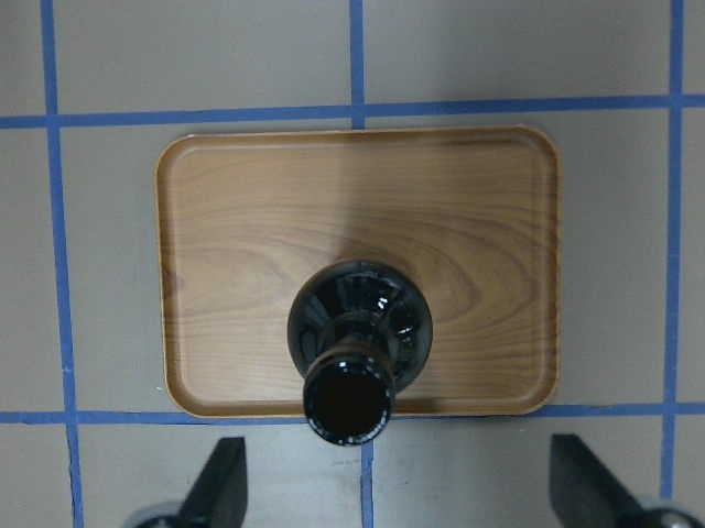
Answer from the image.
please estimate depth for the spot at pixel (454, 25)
38.7 cm
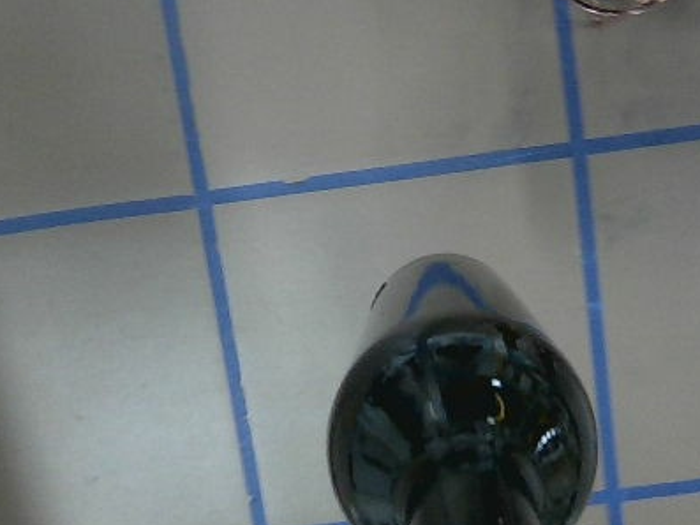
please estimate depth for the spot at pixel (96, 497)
58.0 cm
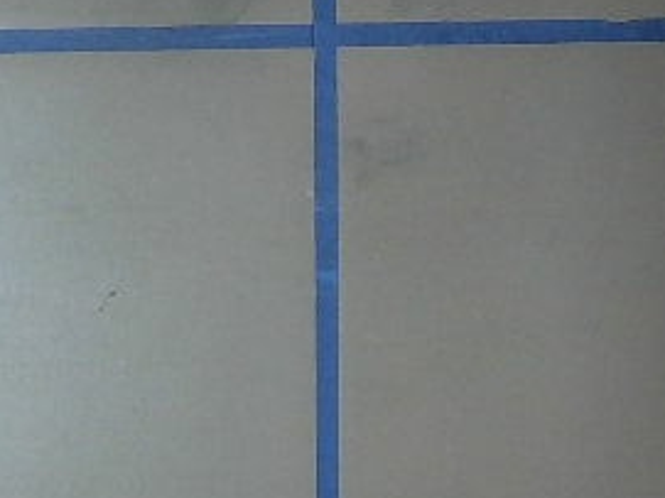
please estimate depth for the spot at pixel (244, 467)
51.4 cm
